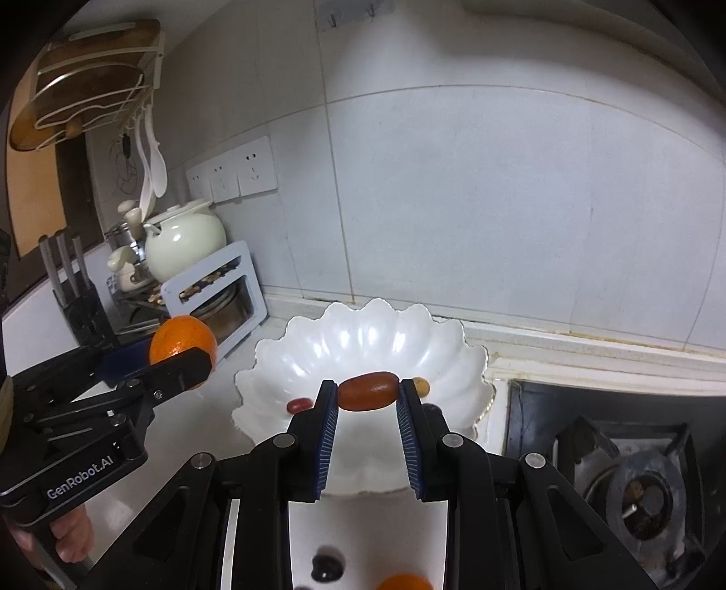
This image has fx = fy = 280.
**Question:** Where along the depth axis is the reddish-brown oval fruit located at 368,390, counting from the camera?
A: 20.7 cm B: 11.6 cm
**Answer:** B: 11.6 cm

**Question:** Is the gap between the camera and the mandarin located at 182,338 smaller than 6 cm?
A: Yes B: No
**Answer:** B: No

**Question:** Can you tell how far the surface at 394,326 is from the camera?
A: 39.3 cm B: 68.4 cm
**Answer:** A: 39.3 cm

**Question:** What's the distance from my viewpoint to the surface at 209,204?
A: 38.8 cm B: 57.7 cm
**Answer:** A: 38.8 cm

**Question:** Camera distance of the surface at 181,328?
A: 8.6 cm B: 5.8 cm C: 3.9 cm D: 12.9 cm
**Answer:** D: 12.9 cm

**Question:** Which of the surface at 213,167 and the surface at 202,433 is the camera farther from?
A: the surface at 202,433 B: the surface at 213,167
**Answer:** B: the surface at 213,167

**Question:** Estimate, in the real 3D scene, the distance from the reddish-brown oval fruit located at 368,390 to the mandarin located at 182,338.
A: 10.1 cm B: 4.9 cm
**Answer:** A: 10.1 cm

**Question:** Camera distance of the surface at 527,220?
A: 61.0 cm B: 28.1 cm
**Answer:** B: 28.1 cm

